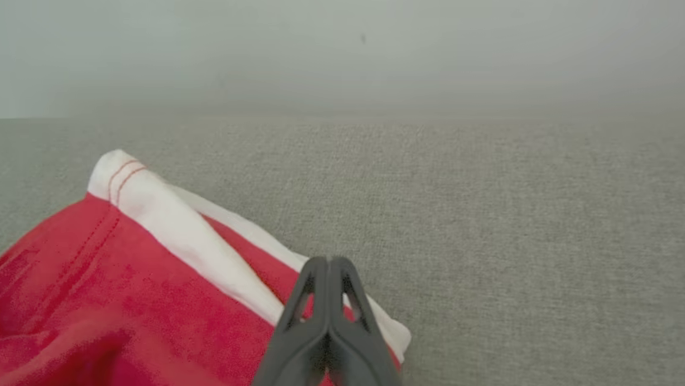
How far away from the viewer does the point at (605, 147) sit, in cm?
I'd estimate 23.6 centimeters.
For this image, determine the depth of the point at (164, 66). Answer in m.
I'd say 0.553 meters.
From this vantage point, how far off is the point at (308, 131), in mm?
Depth: 280 millimeters.
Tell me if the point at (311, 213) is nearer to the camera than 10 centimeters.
no
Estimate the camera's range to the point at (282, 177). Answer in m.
The camera is 0.249 meters from the point at (282, 177).
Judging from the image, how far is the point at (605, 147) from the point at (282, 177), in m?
Estimated: 0.190 meters.
